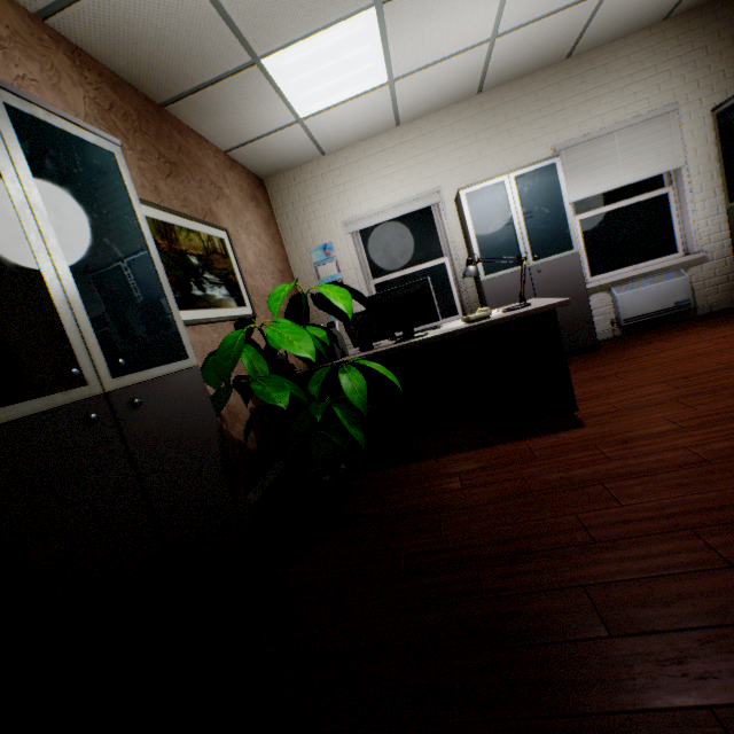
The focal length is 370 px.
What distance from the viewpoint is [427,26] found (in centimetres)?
306

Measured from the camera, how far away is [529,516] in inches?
70.2

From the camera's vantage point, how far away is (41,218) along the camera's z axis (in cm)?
121

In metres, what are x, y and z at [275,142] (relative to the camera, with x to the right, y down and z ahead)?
(-1.03, -2.53, 4.14)

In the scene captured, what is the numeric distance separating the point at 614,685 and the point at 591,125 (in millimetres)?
5331

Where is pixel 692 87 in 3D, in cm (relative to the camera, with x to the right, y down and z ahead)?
(362, -311, 409)

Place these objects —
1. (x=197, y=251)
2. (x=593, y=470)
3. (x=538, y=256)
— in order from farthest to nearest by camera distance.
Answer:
(x=538, y=256) > (x=197, y=251) > (x=593, y=470)

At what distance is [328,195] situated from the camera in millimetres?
4910

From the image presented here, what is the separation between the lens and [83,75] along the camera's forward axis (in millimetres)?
2309

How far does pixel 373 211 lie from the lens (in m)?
4.79

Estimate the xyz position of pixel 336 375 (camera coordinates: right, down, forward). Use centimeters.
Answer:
(-24, 7, 291)

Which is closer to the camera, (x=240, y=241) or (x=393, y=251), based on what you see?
(x=240, y=241)

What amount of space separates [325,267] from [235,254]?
1659 mm

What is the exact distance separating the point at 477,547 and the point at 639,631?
65 centimetres

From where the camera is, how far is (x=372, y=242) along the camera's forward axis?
5.11m

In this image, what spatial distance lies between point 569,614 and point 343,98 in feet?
14.4

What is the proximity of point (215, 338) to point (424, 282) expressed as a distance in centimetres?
171

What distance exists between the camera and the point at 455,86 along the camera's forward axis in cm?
409

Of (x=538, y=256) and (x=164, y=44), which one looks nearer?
(x=164, y=44)

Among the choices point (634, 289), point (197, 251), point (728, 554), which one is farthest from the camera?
point (634, 289)

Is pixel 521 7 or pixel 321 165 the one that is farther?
pixel 321 165

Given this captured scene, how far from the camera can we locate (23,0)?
1982 mm

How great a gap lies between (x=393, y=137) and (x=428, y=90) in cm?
74
